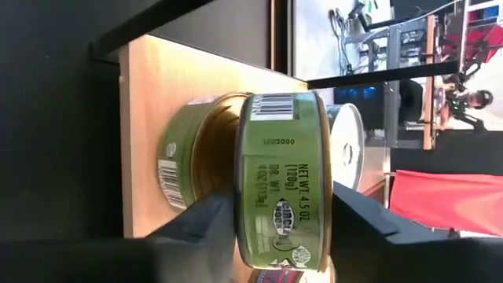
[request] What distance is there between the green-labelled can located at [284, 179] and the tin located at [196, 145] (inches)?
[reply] 2.3 inches
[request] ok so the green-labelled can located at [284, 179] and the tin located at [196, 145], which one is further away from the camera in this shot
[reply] The tin
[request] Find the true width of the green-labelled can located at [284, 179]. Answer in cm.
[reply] 3.1 centimetres
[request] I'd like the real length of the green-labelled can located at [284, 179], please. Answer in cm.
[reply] 6.5 centimetres
